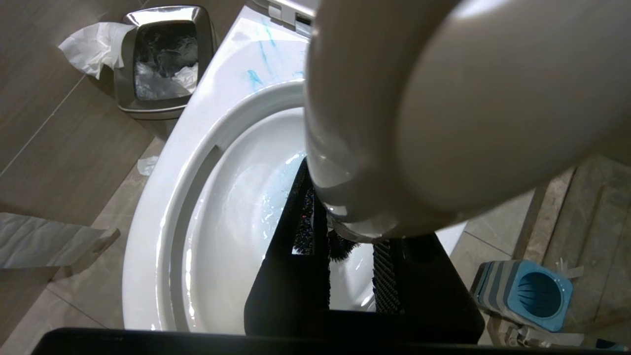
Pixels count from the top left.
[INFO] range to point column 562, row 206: 76.6 cm
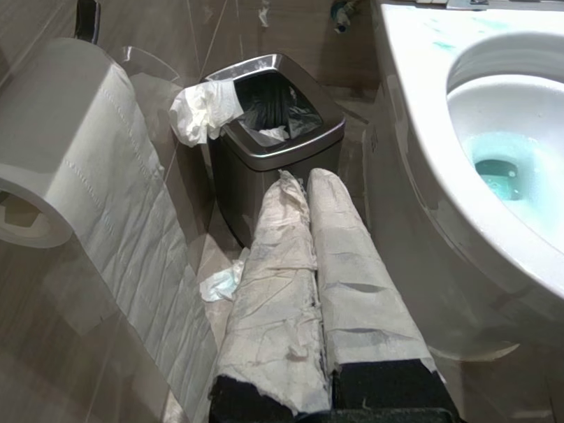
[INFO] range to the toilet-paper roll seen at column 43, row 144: 21.2 cm
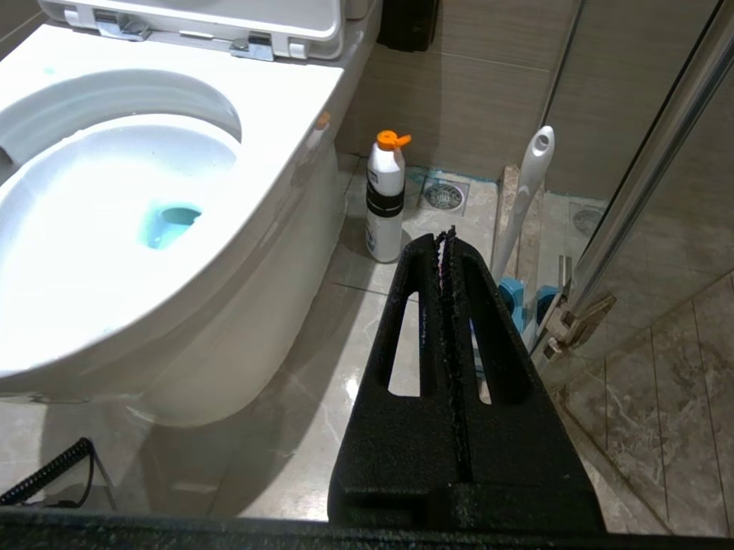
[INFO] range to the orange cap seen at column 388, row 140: 75.5 cm
